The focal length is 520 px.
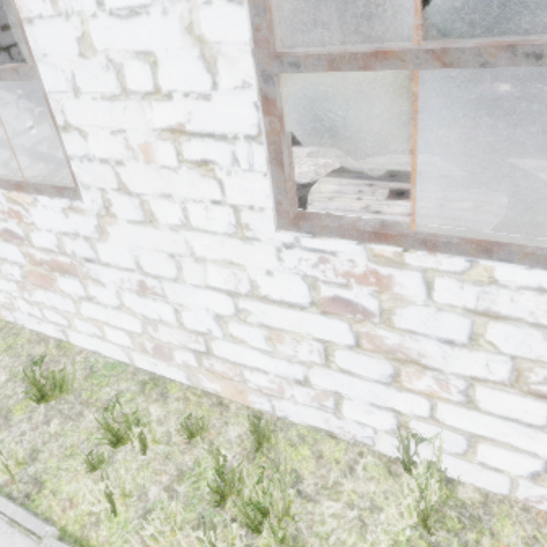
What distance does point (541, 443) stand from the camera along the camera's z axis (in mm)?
3344

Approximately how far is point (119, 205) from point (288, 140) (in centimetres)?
143

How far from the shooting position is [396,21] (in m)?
10.9

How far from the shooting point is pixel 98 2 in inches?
106

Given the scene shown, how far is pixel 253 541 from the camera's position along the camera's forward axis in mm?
3400

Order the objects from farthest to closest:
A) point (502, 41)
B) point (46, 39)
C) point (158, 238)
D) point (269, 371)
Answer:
point (269, 371) → point (158, 238) → point (46, 39) → point (502, 41)

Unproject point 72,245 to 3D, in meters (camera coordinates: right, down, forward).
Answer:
(-1.71, -0.24, 4.19)

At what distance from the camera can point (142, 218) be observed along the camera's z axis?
3.63 meters

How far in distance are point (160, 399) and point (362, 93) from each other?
6510 millimetres

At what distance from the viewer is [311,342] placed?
366 cm

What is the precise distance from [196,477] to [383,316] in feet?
6.22

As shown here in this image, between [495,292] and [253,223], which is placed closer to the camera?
[495,292]

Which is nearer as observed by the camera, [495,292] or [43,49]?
[495,292]

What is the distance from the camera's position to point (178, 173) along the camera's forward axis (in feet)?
10.6

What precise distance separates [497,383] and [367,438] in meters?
1.15

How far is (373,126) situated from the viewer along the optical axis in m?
7.27

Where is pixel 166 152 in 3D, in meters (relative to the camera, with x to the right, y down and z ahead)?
(-0.68, -0.77, 3.16)

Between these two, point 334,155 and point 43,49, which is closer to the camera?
point 43,49

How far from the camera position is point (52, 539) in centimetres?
352

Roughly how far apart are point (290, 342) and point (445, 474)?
3.94 feet

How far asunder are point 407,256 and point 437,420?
1.25 metres

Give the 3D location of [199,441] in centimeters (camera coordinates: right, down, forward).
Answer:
(-62, 131, 421)

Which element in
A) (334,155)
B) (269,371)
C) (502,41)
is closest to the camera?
(502,41)
